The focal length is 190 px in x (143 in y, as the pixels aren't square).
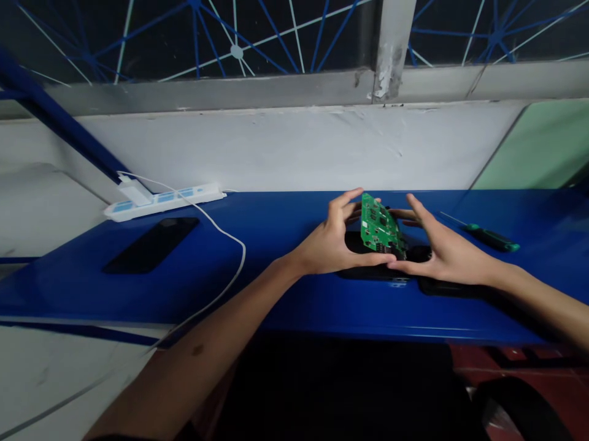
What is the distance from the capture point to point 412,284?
24.6cm

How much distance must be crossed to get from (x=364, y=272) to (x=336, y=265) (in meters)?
0.085

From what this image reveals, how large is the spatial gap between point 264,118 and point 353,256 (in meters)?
0.392

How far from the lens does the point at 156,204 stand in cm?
52.3

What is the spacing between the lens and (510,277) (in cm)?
17.0

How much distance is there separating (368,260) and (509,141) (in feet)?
1.529

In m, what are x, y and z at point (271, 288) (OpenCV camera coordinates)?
(-0.023, 0.102, 0.228)

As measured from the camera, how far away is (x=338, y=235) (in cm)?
22.1

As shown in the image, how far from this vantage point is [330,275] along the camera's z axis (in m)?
0.277

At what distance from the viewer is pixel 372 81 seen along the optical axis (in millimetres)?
348

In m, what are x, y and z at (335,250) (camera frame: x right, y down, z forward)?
(0.049, 0.046, 0.218)

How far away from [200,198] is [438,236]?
0.520m

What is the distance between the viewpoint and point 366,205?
22.5cm

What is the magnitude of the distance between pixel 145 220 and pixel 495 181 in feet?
2.811

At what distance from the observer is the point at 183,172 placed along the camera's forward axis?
0.570 metres

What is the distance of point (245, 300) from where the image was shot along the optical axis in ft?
0.738

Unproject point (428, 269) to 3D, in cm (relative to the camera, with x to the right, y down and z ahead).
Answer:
(15.5, 7.7, 19.9)
